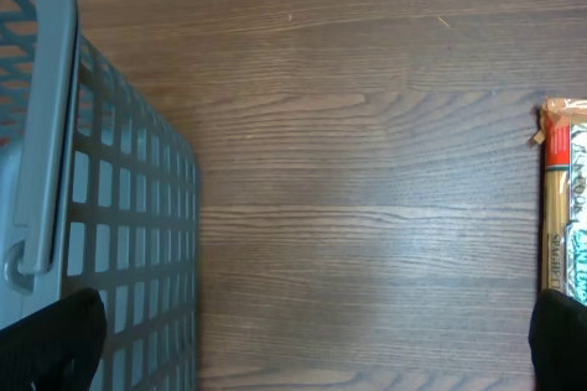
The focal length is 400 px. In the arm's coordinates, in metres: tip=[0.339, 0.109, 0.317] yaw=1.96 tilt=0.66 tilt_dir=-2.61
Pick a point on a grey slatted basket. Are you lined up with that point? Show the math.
Grey slatted basket: at (57, 182)
Going straight down, the gripper lands at: (344, 266)
Offset right in the picture ≈ -0.108 m
Offset up in the picture ≈ 0.040 m
Picture right, in the arm's axes = (cos(yaw), sin(yaw)) = (cos(1.96), sin(1.96)) = (-0.379, 0.925)
Picture up, in the arm's axes = (-sin(yaw), cos(yaw)) = (-0.925, -0.379)
Move = offset right × picture right + offset up × picture up = -0.108 × (-0.379, 0.925) + 0.040 × (-0.925, -0.379) = (0.004, -0.115) m
Target = tip + move = (0.339, 0.109) + (0.004, -0.115) = (0.343, -0.006) m
Distance to move = √(0.004² + (-0.115)²) = 0.115 m
Lined up (within 0.02 m)? 0.115 ≥ 0.02, so no
